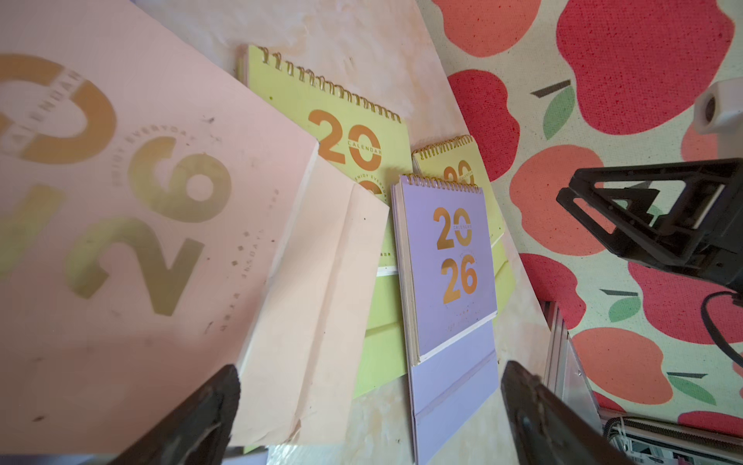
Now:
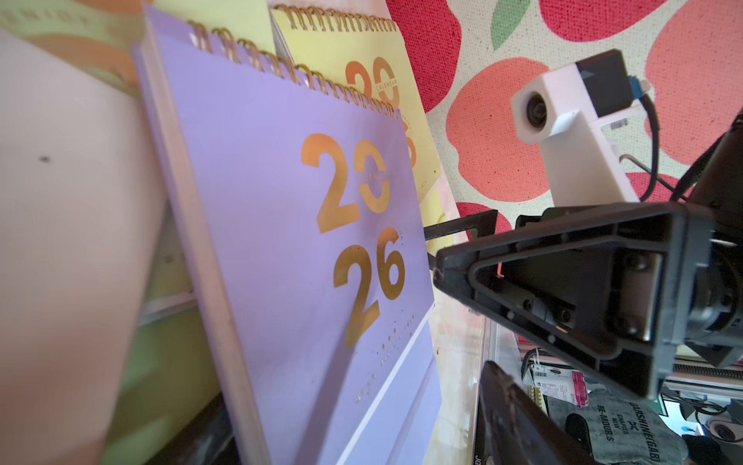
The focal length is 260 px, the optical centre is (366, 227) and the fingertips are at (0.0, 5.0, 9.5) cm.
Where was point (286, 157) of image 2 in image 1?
[425, 220]
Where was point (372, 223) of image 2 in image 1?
[460, 250]
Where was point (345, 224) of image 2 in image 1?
[447, 248]
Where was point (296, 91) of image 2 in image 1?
[428, 193]
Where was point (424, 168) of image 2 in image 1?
[492, 224]
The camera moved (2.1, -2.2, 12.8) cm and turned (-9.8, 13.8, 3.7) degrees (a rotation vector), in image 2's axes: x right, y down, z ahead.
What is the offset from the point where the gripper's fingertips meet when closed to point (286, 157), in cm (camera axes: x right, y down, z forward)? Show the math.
Same point in image 1: (425, 220)
Lens distortion: small
Without the rotation = (425, 220) rotated by (9.8, -13.8, -3.7) degrees = (360, 174)
Disparity in x = 360 - 286 = 74 px
Pixels from centre = 360 - 366 = -6 px
Depth = (focal length · move right - pixels from centre · move ahead) / disparity = (260 · 2.1 - (-6) · 12.8) / 74 = (546 - (-76.8)) / 74 = 622.8 / 74 = 8.4 cm
Right of the camera ≈ -2.6 cm
Down from the camera ≈ -2.1 cm
Offset = (right, down, depth) - fingertips = (-2.6, -2.1, 8.4) - (0.0, 5.0, 9.5) = (-2.6, -7.1, -1.1) cm
Between the fingers? no
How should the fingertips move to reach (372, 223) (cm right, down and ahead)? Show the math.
Same point in image 1: (460, 250)
Lens distortion: small, but non-square pixels can throw off triangulation
Depth by eye ≈ 12.8 cm
Right of the camera = (x - centre x) · depth / focal length = (372 - 366) · 12.8 / 260 = 0.3 cm
Down from the camera = (y - centre y) · depth / focal length = (223 - 227) · 12.8 / 260 = -0.2 cm
Offset = (right, down, depth) - fingertips = (0.3, -0.2, 12.8) - (0.0, 5.0, 9.5) = (0.3, -5.2, 3.3) cm
Between the fingers? no
